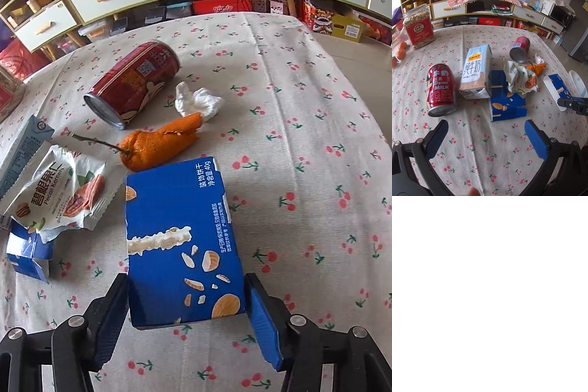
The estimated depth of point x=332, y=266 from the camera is 12.1 centimetres.
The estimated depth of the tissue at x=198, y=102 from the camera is 17.3 centimetres.
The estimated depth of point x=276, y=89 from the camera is 18.6 centimetres.
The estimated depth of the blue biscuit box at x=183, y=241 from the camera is 10.9 centimetres.
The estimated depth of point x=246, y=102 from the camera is 18.4 centimetres.
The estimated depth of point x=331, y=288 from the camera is 11.6 centimetres.
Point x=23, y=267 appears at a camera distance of 15.1 centimetres.
